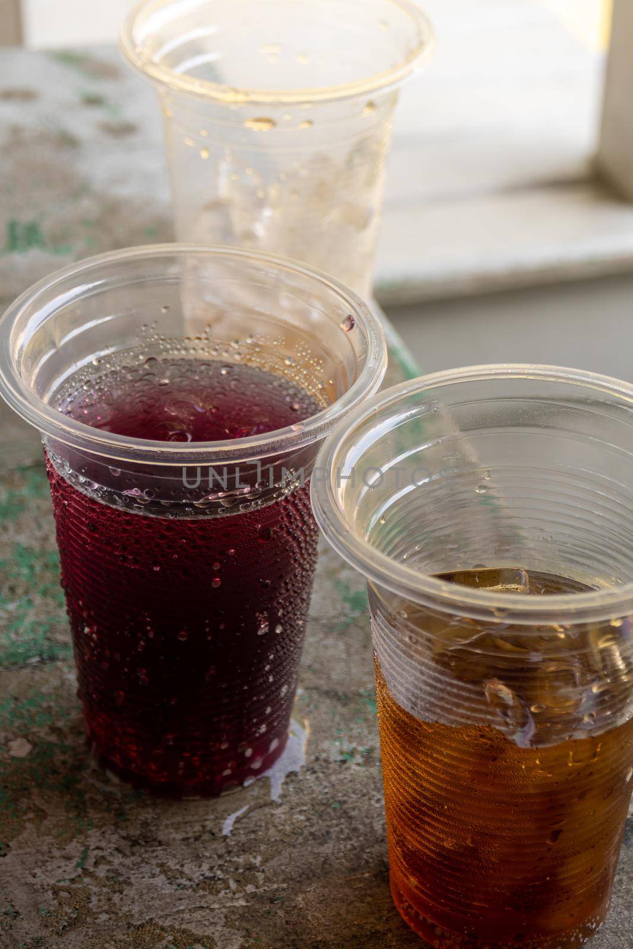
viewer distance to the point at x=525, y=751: 371 mm
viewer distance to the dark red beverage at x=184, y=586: 403 mm
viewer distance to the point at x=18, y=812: 433 mm
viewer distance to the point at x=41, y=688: 467 mm
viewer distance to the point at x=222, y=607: 408 mm
